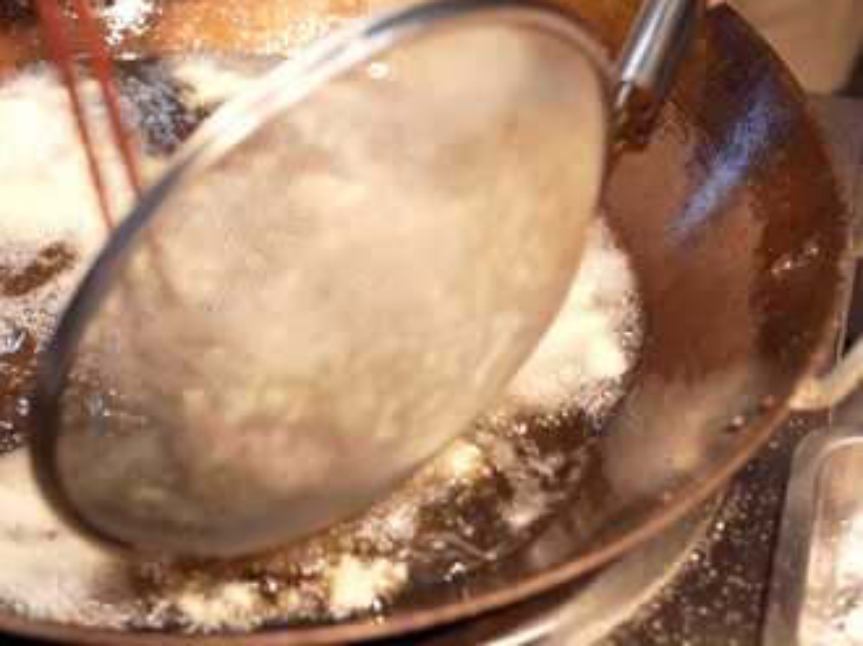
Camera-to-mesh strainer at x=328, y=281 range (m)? 0.725m, roughly.
